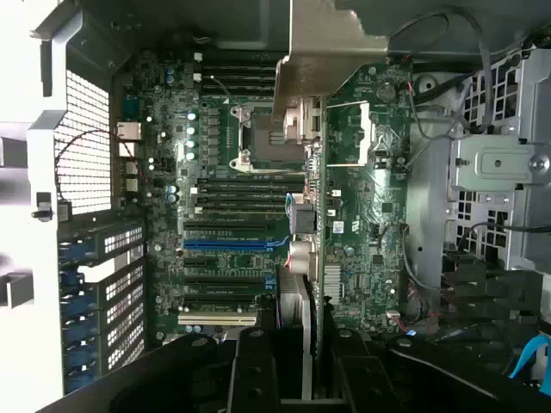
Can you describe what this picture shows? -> A dark gripper at the bottom edge holds an upright circuit board with a metal bracket over a green motherboard inside an open computer chassis.
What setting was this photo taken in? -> It looks down into an open computer case with its internal parts exposed.
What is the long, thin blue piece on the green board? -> An expansion slot
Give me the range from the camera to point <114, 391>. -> about 0.077 m
